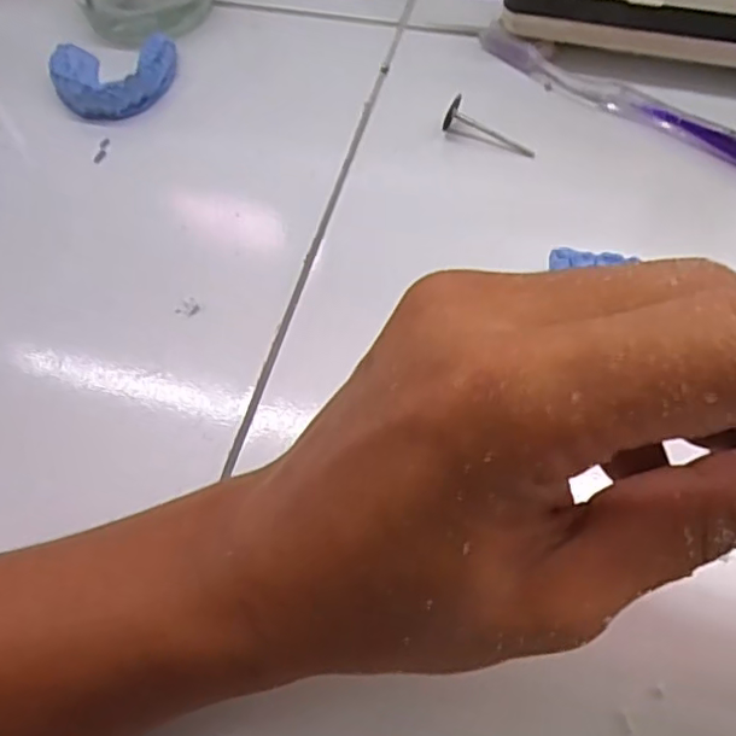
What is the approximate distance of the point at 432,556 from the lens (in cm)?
12.8

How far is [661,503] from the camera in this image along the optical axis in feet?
0.47

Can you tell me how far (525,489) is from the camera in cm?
12.4

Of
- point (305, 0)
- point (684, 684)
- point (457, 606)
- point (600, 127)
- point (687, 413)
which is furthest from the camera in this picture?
point (305, 0)

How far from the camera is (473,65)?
0.35 metres

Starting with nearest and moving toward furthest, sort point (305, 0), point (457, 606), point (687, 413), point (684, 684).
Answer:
point (687, 413)
point (457, 606)
point (684, 684)
point (305, 0)

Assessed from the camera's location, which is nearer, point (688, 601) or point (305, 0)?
point (688, 601)

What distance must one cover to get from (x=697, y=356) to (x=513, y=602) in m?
0.06

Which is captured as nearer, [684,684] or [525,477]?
[525,477]

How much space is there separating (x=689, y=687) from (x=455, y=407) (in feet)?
0.48

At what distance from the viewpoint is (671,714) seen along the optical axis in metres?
0.20

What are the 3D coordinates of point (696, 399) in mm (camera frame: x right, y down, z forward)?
(52, 5, 108)

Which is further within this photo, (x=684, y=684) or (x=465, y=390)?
(x=684, y=684)

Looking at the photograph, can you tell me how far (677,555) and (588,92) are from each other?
256mm

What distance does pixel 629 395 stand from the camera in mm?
110

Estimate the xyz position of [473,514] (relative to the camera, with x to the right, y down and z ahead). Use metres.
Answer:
(0.019, 0.027, 0.123)

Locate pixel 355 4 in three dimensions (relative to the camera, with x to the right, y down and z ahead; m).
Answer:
(-0.007, -0.210, 0.393)

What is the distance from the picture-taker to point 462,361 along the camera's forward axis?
0.387 feet

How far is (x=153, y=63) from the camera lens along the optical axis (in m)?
0.34

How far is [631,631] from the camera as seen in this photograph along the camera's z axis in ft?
0.68

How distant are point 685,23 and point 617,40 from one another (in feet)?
0.10

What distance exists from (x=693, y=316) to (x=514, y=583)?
0.06 meters

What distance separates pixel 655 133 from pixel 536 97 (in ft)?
0.20
